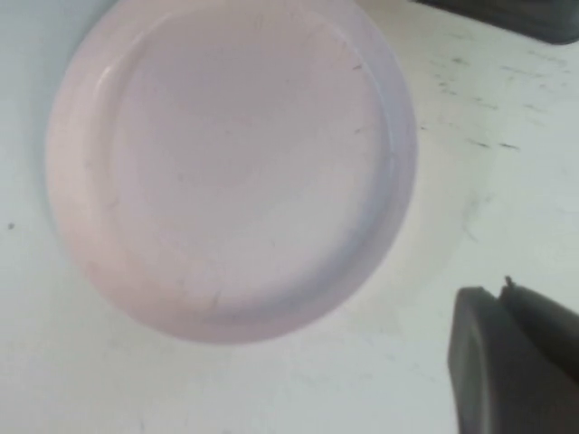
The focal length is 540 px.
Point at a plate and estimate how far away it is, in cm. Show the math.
Pixel: (231, 167)
Edge pixels: (46, 172), (414, 172)
Span in the image = 414 - 46 = 368 px
Physical span ≈ 19.9 cm
Depth = focal length · physical span / span in the image = 540 · 19.9 / 368 = 29.2 cm
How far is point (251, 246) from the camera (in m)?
0.289
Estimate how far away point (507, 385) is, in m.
0.076
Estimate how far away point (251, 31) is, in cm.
29.6
